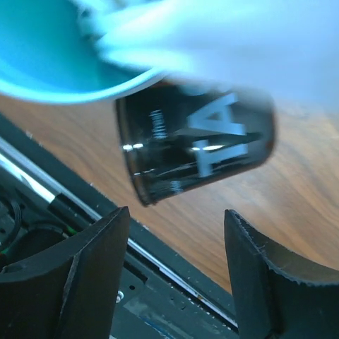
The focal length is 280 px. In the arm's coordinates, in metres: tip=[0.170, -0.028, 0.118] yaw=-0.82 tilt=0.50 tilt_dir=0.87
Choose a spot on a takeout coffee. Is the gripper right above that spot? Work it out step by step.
Takeout coffee: pixel (193, 145)
Spot straight below the gripper: (181, 187)
Gap right in the image ≈ 0.007 m
Gap up in the image ≈ 0.029 m
Image right, in the arm's axes = (cos(yaw), sin(yaw)) = (cos(-0.82), sin(-0.82)) = (0.682, -0.731)
Image up, in the arm's axes = (-sin(yaw), cos(yaw)) = (0.731, 0.682)
Move = gap right · image right + gap up · image up = 0.007 · (0.682, -0.731) + 0.029 · (0.731, 0.682) = (0.026, 0.015) m
Target = tip + move = (0.170, -0.028) + (0.026, 0.015) = (0.196, -0.013) m
Length of the move = √(0.026² + 0.015²) = 0.030 m
Lined up (within 0.02 m)? 0.030 ≥ 0.02, so no
